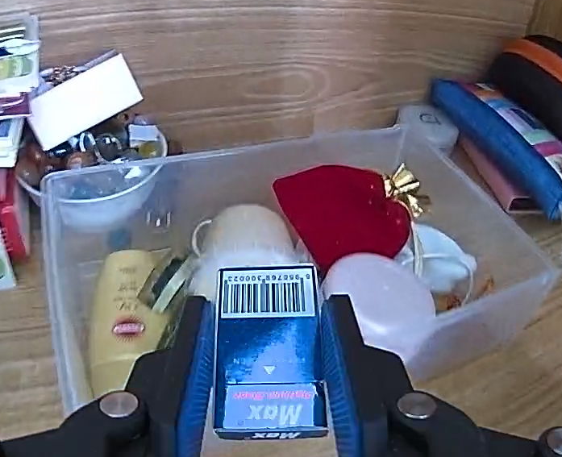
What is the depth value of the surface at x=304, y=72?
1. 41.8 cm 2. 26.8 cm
1
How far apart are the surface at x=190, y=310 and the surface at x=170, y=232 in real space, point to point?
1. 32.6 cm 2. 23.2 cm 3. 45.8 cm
2
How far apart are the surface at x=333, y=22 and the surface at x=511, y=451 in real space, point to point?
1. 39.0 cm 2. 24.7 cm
1
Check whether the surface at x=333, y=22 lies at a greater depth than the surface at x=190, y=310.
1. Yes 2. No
1
